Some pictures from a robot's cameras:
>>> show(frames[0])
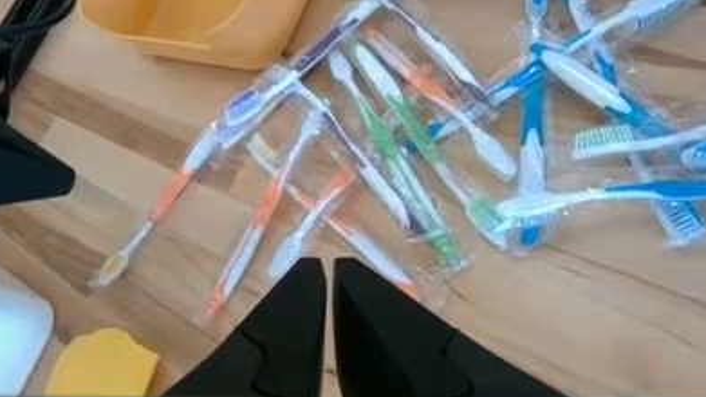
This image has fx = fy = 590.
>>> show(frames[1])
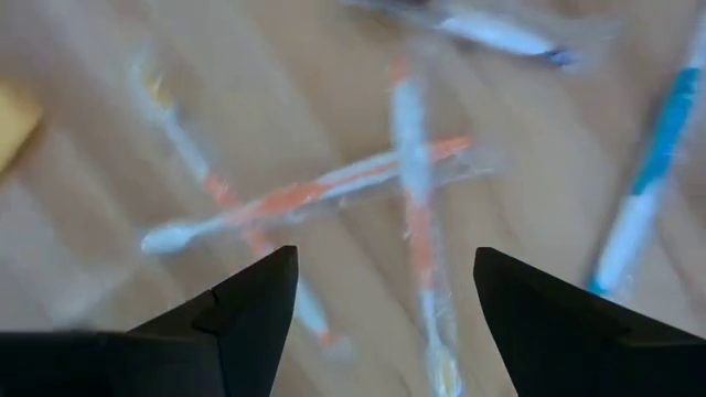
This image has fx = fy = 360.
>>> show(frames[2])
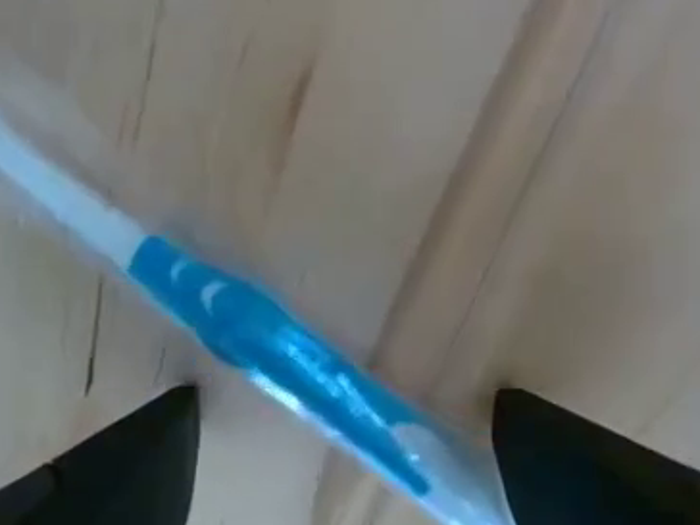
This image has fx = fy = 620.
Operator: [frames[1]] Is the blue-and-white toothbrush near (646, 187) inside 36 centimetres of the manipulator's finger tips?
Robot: Yes.
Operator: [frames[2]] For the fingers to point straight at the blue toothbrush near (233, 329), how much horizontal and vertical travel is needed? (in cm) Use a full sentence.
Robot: You point straight at the blue toothbrush near (233, 329) after moving 2.0 centimetres left and 1.6 centimetres up.
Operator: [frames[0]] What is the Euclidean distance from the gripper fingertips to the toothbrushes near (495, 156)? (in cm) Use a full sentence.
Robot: The toothbrushes near (495, 156) is located 27.4 centimetres from the end effector's fingertips.
